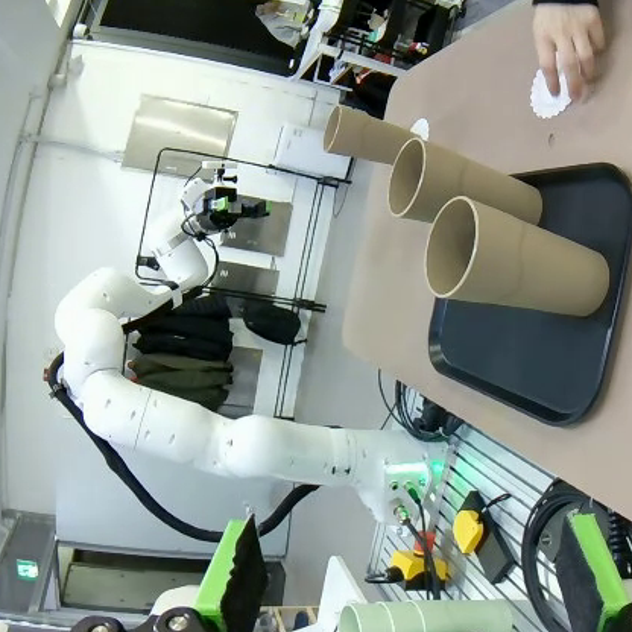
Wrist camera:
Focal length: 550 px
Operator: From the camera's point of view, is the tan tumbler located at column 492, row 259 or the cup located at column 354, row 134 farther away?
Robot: The cup
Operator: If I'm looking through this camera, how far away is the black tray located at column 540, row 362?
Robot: 57.0 centimetres
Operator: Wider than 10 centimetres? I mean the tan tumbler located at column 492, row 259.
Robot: No
